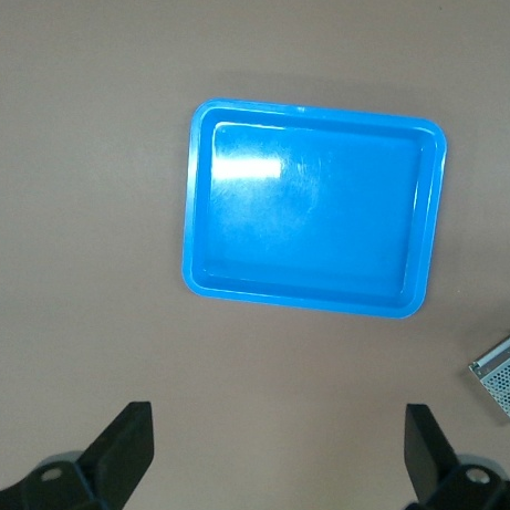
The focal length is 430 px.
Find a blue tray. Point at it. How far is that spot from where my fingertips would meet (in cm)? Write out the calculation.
Where the fingertips would meet: pixel (278, 427), depth ≈ 16.4 cm
Blue tray: pixel (313, 203), depth ≈ 59.6 cm
Ahead = object depth − fingertip depth = 59.6 − 16.4 = 43.2 cm
Right of the fingertips ≈ 2.2 cm
Down from the fingertips ≈ -14.9 cm
Straight-line distance = √(ahead² + right² + down²) = √(43.2² + 2.2² + (-14.9)²) = 45.8 cm
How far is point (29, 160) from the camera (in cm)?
60.1
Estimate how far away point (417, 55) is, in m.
0.565
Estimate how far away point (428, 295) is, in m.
0.612
